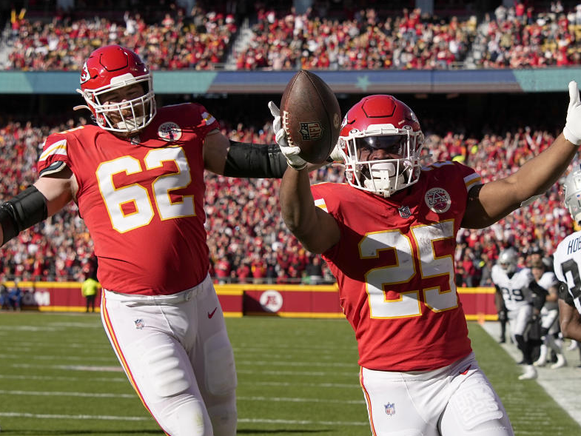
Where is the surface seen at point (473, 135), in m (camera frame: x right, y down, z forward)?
(5.19, -2.33, 51.72)

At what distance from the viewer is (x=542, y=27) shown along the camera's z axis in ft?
167

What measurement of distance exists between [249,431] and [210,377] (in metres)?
6.73

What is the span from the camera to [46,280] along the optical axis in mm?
47686

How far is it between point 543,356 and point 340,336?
320 inches

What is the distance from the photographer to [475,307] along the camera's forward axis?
4027cm

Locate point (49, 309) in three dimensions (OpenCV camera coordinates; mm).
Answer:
(-6231, 2351, 47058)

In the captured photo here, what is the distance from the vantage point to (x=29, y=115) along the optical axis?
58.6 meters

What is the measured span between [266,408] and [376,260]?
10.6m

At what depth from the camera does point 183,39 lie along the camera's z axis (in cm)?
5718

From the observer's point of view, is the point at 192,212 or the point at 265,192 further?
the point at 265,192

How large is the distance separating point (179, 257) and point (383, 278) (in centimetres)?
147

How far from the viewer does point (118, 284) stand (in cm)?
796

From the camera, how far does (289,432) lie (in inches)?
576

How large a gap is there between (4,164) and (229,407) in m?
46.8

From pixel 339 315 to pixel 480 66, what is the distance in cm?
1023

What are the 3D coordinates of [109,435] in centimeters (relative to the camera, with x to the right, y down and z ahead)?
(-143, 171, 1434)

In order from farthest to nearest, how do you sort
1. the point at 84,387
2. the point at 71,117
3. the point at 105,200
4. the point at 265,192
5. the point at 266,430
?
the point at 71,117 > the point at 265,192 > the point at 84,387 > the point at 266,430 > the point at 105,200

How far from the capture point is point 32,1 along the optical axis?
2528 inches

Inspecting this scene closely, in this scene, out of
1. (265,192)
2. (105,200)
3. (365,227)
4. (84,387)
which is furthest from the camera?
(265,192)

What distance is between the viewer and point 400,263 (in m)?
6.76

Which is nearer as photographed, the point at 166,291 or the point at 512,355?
the point at 166,291

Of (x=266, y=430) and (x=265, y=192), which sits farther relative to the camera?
(x=265, y=192)
